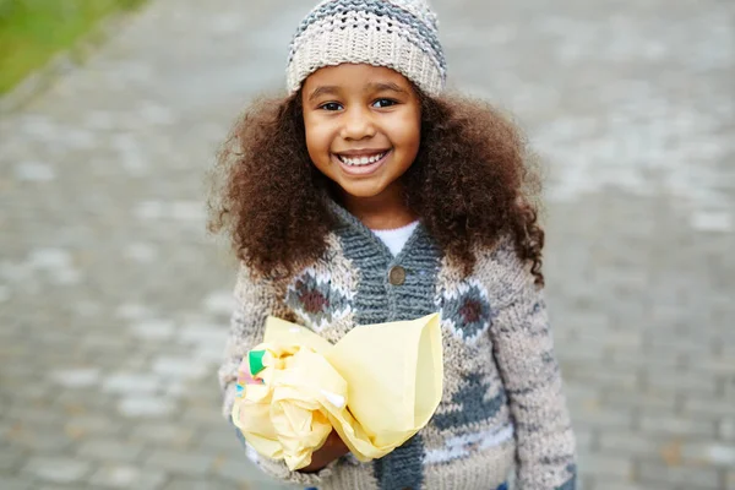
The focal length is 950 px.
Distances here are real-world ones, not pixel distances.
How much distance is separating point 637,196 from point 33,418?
3.60 metres

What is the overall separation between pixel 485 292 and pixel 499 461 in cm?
38

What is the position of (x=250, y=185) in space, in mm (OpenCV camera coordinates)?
(-243, -123, 1966)

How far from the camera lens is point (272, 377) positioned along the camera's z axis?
5.49 feet

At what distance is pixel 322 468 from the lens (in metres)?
1.91

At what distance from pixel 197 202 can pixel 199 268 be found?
863mm

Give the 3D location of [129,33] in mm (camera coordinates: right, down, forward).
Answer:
(-2293, -2034, 9125)

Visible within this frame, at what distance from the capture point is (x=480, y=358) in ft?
6.44

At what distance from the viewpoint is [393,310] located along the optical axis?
1.88m

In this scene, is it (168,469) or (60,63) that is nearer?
(168,469)

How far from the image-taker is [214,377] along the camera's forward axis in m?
4.12

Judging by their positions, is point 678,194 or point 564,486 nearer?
point 564,486

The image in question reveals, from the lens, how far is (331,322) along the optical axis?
6.23 ft

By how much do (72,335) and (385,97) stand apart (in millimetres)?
3104

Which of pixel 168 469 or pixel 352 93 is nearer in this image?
pixel 352 93

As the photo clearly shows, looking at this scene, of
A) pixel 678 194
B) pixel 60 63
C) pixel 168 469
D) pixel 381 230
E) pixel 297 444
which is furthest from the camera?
pixel 60 63

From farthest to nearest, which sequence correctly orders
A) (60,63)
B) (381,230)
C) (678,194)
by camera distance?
(60,63), (678,194), (381,230)

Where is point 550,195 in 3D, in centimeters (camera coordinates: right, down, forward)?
(111, -30, 574)

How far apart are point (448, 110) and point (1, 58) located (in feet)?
24.0

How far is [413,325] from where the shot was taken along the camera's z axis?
1677 mm

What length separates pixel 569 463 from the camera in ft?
6.73

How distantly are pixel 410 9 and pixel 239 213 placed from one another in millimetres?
553

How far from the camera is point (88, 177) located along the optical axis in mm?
6074
